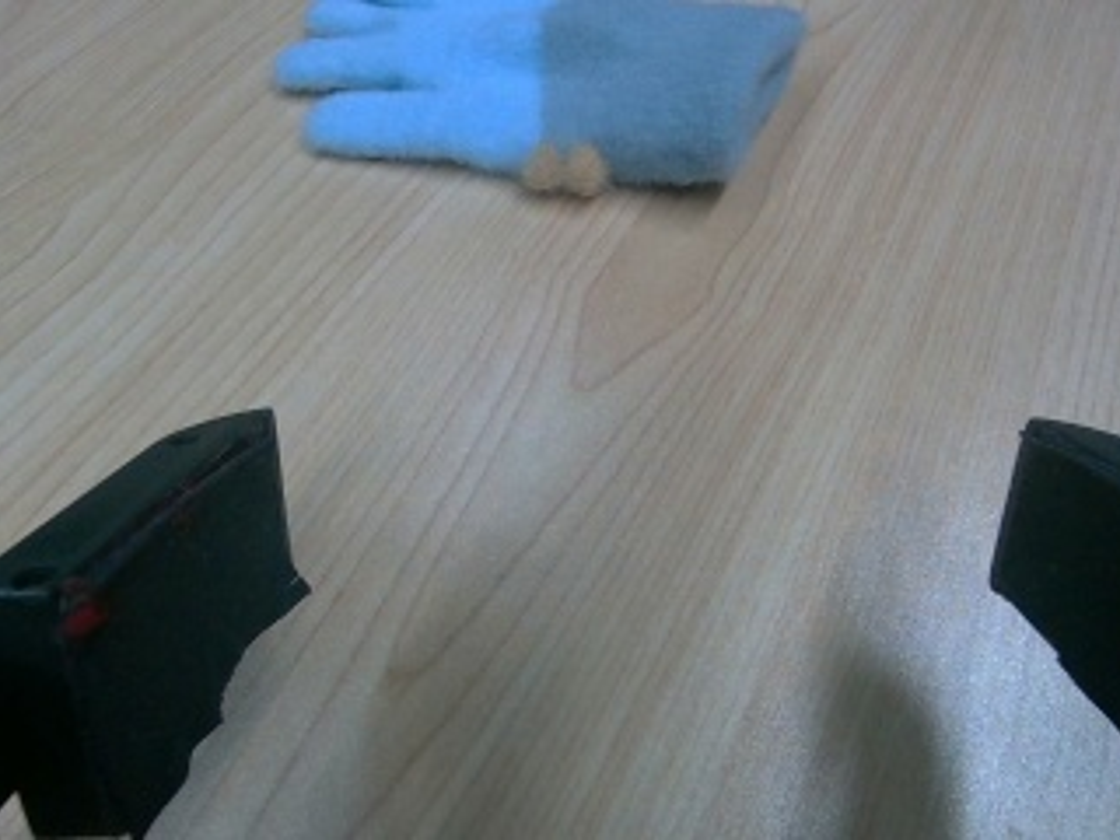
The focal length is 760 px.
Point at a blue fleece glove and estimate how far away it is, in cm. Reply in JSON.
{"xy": [572, 96], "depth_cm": 16.4}
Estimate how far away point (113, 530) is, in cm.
6.4
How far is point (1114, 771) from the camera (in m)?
0.097
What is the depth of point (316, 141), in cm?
17.7
